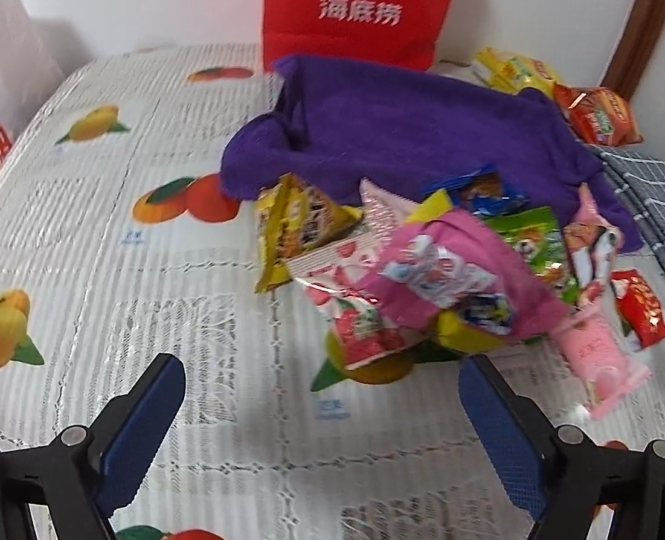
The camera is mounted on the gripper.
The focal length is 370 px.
**Question:** Is it the spot at (49, 38) or the spot at (67, 253) that's closer to the camera?
**Answer:** The spot at (67, 253)

**Question:** Please report the distance between the lens and the spot at (58, 67). Measure in centimetres.
**Answer:** 38.0 centimeters

**Question:** Compare the depth of the spot at (523, 235) and the spot at (167, 83). Which is farther?
**Answer:** The spot at (167, 83)

**Question:** Compute the depth of the spot at (244, 299) in camera coordinates. Measure in centimetres.
**Answer:** 20.8 centimeters

